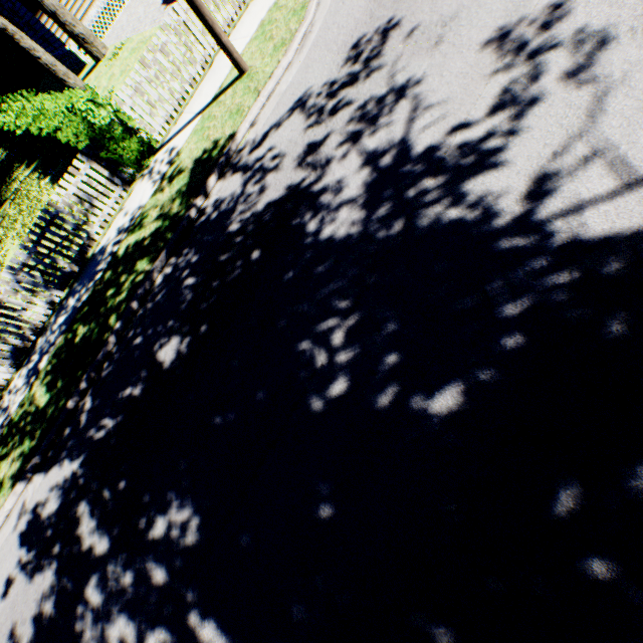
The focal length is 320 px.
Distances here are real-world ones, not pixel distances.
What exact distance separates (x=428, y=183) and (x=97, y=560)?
673 centimetres

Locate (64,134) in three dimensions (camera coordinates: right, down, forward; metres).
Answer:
(-5.85, -4.27, 7.33)

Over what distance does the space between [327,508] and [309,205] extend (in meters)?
3.92

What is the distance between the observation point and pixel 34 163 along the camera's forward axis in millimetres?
16906

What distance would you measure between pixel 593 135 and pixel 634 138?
31 centimetres

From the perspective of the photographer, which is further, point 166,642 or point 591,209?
point 166,642

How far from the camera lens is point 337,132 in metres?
5.04

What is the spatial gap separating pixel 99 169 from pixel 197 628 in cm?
929

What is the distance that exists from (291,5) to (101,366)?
8774 millimetres

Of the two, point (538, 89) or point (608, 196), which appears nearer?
point (608, 196)

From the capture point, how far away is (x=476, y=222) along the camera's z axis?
336 cm

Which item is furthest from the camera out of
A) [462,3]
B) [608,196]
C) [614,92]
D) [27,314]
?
[27,314]

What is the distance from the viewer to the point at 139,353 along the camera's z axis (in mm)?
5801

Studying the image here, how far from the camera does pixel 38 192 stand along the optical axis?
1390 centimetres

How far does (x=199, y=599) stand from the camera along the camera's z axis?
353cm

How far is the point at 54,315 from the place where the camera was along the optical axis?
8.14 m

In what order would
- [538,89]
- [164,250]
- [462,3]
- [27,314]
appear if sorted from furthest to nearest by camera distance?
[27,314]
[164,250]
[462,3]
[538,89]

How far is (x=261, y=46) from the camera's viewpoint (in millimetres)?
7254

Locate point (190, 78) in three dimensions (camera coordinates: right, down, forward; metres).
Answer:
(-3.46, -6.40, 8.48)

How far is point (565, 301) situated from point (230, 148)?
20.6ft

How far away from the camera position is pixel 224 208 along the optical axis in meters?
5.98

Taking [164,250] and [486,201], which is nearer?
[486,201]

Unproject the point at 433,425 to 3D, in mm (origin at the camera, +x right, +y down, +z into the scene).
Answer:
(1017, 944, 2920)
